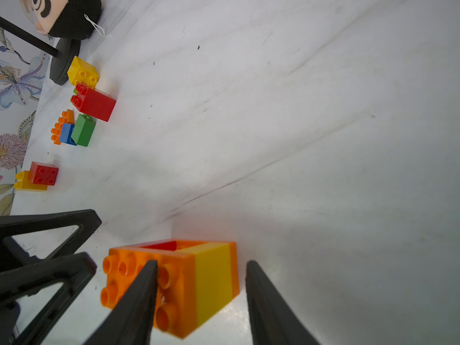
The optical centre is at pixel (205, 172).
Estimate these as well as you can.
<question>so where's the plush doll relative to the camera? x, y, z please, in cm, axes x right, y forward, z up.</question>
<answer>(-23.3, 32.0, 22.4)</answer>
